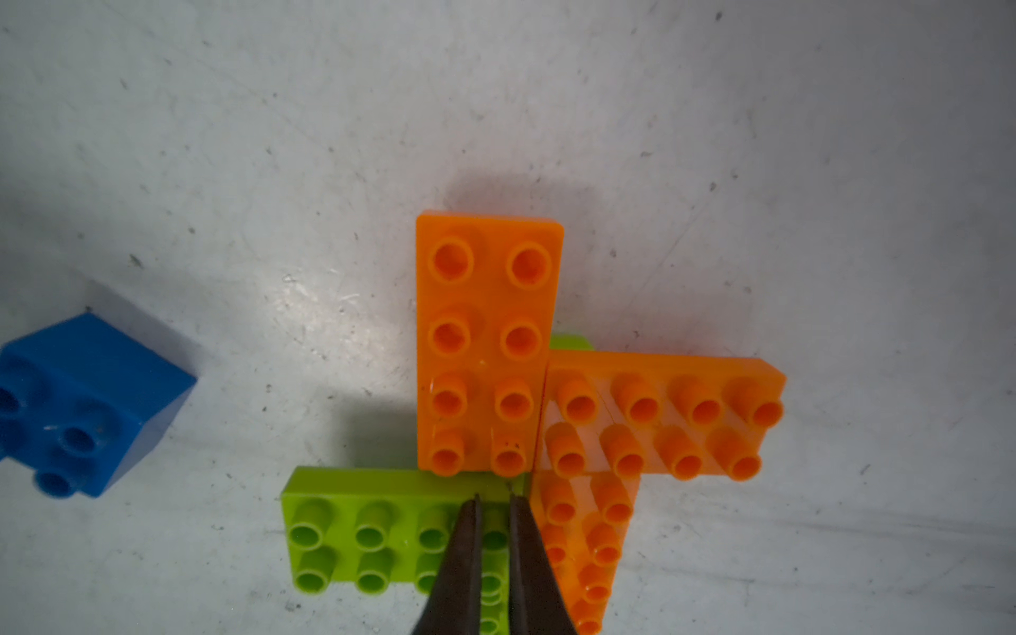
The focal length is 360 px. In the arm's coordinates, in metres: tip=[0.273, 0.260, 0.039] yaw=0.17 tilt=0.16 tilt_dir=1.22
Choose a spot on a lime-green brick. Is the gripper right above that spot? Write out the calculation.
Lime-green brick: pixel (368, 521)
Spot straight below the gripper: (501, 520)
Offset right in the image ≈ -0.034 m
Offset up in the image ≈ 0.004 m
Image right, in the arm's axes = (cos(yaw), sin(yaw)) = (cos(0.17), sin(0.17)) = (0.986, 0.169)
Image up, in the arm's axes = (-sin(yaw), cos(yaw)) = (-0.169, 0.986)
Move = offset right * image right + offset up * image up = -0.034 * (0.986, 0.169) + 0.004 * (-0.169, 0.986) = (-0.034, -0.002) m
Goal = tip + move = (0.273, 0.260) + (-0.034, -0.002) = (0.239, 0.258) m
Length of the move = sqrt((-0.034)^2 + (-0.002)^2) = 0.034 m
Lined up (within 0.02 m)? 0.034 >= 0.02, so no
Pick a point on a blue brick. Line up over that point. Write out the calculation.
Blue brick: pixel (93, 395)
Spot straight below the gripper: (501, 520)
Offset right in the image ≈ -0.096 m
Offset up in the image ≈ 0.035 m
Image right, in the arm's axes = (cos(yaw), sin(yaw)) = (cos(0.17), sin(0.17)) = (0.986, 0.169)
Image up, in the arm's axes = (-sin(yaw), cos(yaw)) = (-0.169, 0.986)
Move = offset right * image right + offset up * image up = -0.096 * (0.986, 0.169) + 0.035 * (-0.169, 0.986) = (-0.101, 0.018) m
Goal = tip + move = (0.273, 0.260) + (-0.101, 0.018) = (0.172, 0.278) m
Length of the move = sqrt((-0.101)^2 + 0.018^2) = 0.103 m
Lined up already (within 0.02 m)? 0.103 >= 0.02, so no
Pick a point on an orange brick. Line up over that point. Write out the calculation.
Orange brick: pixel (675, 415)
Spot straight below the gripper: (501, 520)
Offset right in the image ≈ 0.047 m
Offset up in the image ≈ 0.025 m
Image right, in the arm's axes = (cos(yaw), sin(yaw)) = (cos(0.17), sin(0.17)) = (0.986, 0.169)
Image up, in the arm's axes = (-sin(yaw), cos(yaw)) = (-0.169, 0.986)
Move = offset right * image right + offset up * image up = 0.047 * (0.986, 0.169) + 0.025 * (-0.169, 0.986) = (0.042, 0.033) m
Goal = tip + move = (0.273, 0.260) + (0.042, 0.033) = (0.315, 0.293) m
Length of the move = sqrt(0.042^2 + 0.033^2) = 0.053 m
Lined up already (within 0.02 m)? 0.053 >= 0.02, so no
